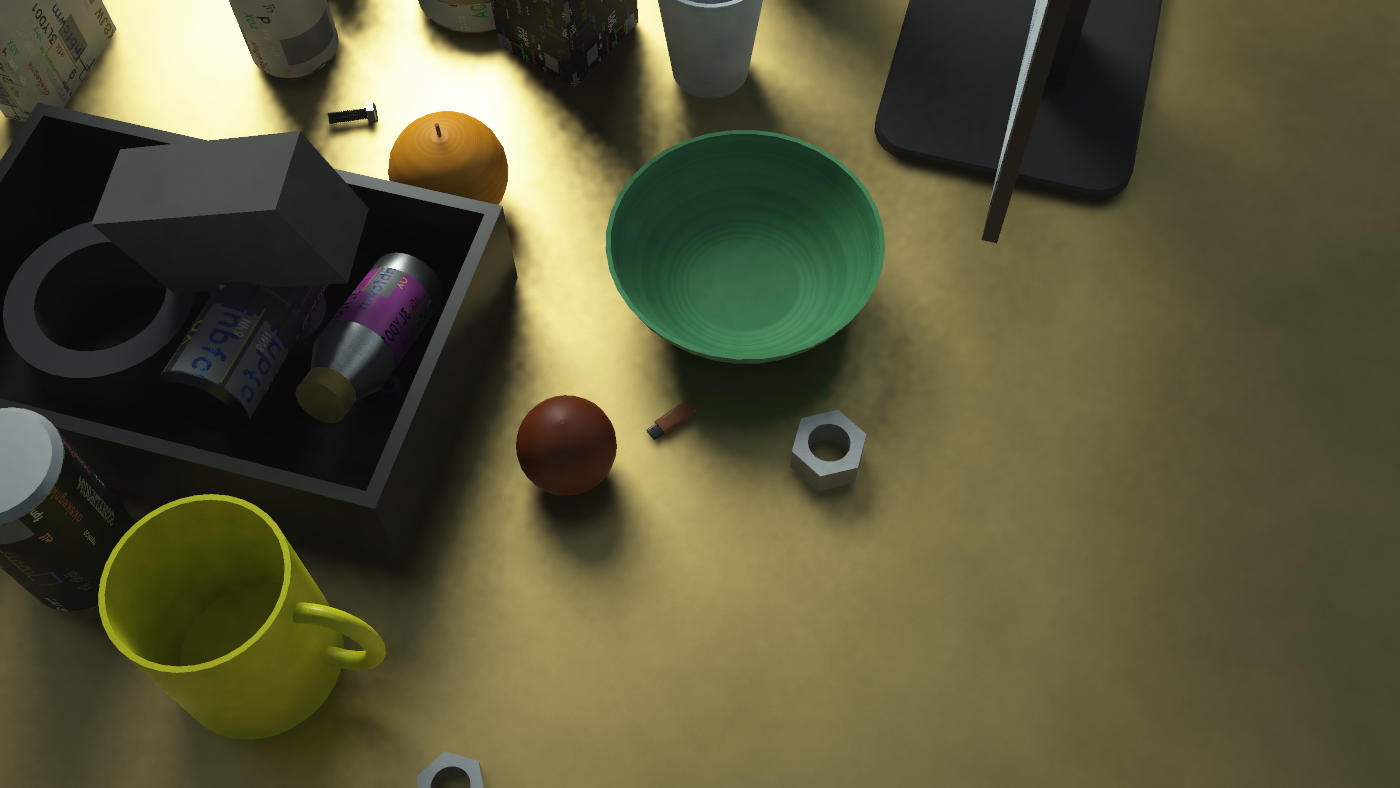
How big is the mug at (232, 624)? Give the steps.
Actual span ≈ 13.8 cm
Opposite edges: (138, 522), (313, 712)
Span in pixels = √((313 - 138)² + (712 - 522)²) = 258 px
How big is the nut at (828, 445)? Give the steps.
Actual span ≈ 4.9 cm
Opposite edges: (817, 490), (838, 410)
Span in pixels = √((838 - 817)² + (490 - 410)²) = 83 px
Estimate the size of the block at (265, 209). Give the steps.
Actual span ≈ 14.3 cm
Opposite edges: (93, 220), (364, 204)
Span in pixels = √((364 - 93)² + (220 - 204)²) = 271 px
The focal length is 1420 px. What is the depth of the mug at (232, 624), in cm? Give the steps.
Distance = focal length × actual span / span in pixels = 1420 × 13.8 / 258 = 76.0 cm
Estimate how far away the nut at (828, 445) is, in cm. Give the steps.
Distance = focal length × actual span / span in pixels = 1420 × 4.9 / 83 = 83.8 cm
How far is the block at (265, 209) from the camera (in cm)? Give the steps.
Distance = focal length × actual span / span in pixels = 1420 × 14.3 / 271 = 74.9 cm
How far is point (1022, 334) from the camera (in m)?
0.870
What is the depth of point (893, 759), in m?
0.744
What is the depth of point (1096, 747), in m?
0.746
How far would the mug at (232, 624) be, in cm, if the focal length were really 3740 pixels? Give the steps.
Distance = focal length × actual span / span in pixels = 3740 × 13.8 / 258 = 200.0 cm
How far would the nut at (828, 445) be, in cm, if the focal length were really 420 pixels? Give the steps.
Distance = focal length × actual span / span in pixels = 420 × 4.9 / 83 = 24.8 cm
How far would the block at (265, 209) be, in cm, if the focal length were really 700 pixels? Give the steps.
Distance = focal length × actual span / span in pixels = 700 × 14.3 / 271 = 36.9 cm
